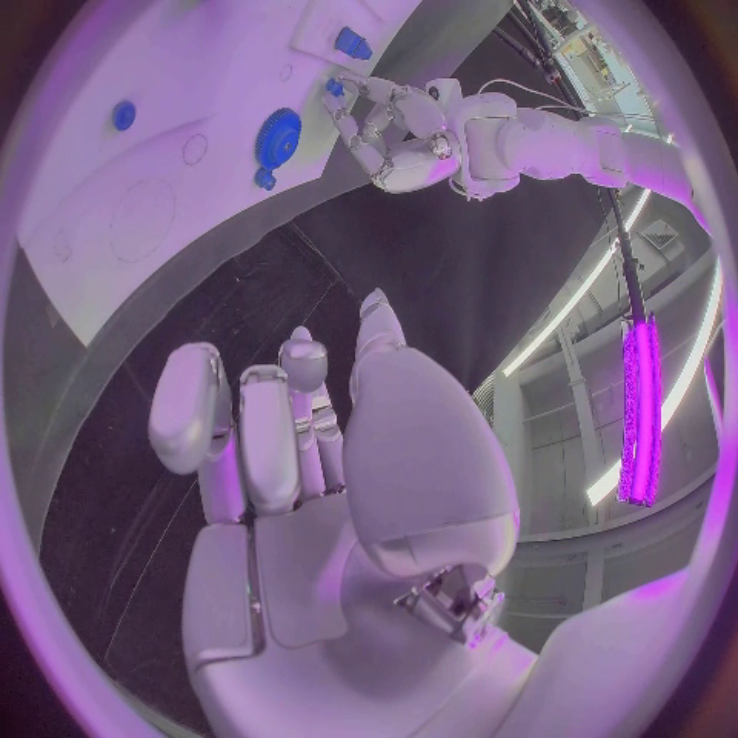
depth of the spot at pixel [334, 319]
0.878m
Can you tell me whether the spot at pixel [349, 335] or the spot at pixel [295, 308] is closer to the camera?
the spot at pixel [295, 308]
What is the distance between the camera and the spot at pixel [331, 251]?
0.843m
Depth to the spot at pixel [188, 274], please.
0.186m
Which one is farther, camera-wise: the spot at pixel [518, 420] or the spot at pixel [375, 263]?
the spot at pixel [518, 420]
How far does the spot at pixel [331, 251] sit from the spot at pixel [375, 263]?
0.200m
